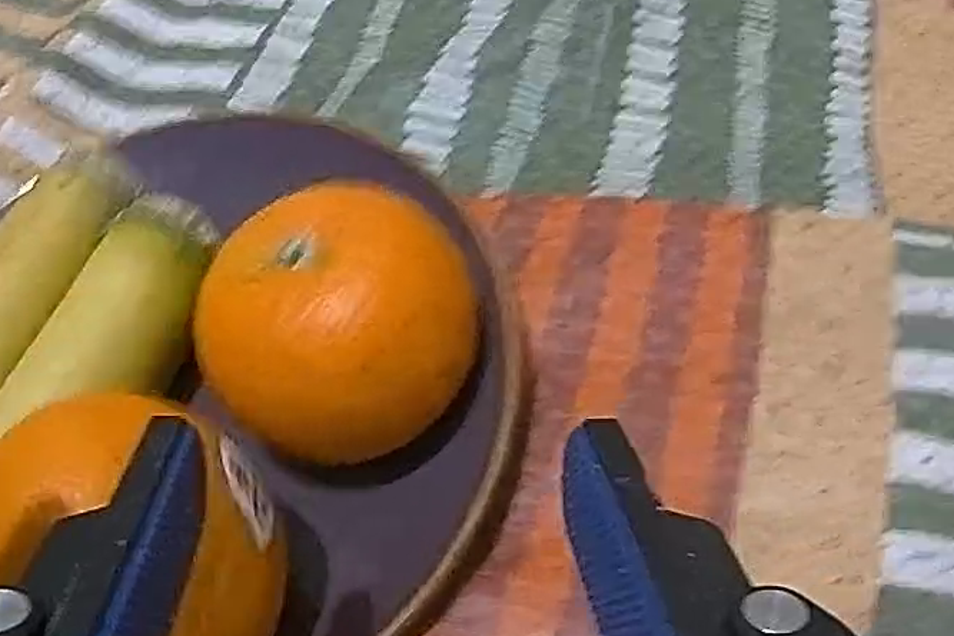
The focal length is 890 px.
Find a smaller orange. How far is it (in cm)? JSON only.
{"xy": [335, 309], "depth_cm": 17.9}
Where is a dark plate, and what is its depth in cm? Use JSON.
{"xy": [384, 542], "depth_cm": 17.8}
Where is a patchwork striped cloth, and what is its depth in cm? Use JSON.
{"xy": [813, 142], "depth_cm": 26.3}
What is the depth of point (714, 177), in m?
0.25
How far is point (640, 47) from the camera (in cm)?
29.0
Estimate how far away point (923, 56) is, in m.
0.27
